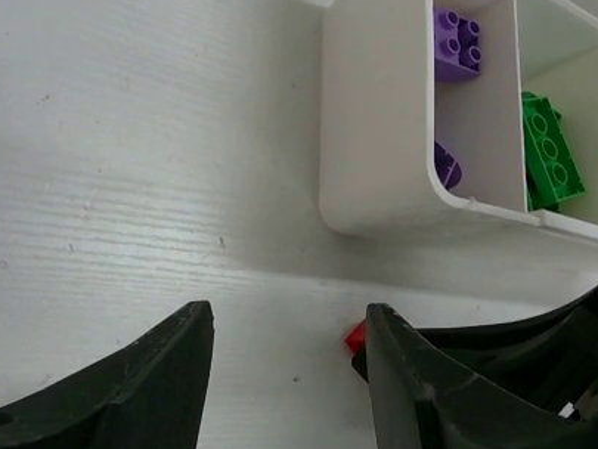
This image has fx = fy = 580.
In the real scene, the surface at column 560, row 271 and the surface at column 68, row 6 are separated by 34.0 centimetres, point to point.
From the viewpoint of this photo, the surface at column 495, row 210 is 22.6 centimetres away.
The Euclidean distance from the surface at column 18, row 111 to the surface at column 381, row 260 measures 18.6 centimetres.
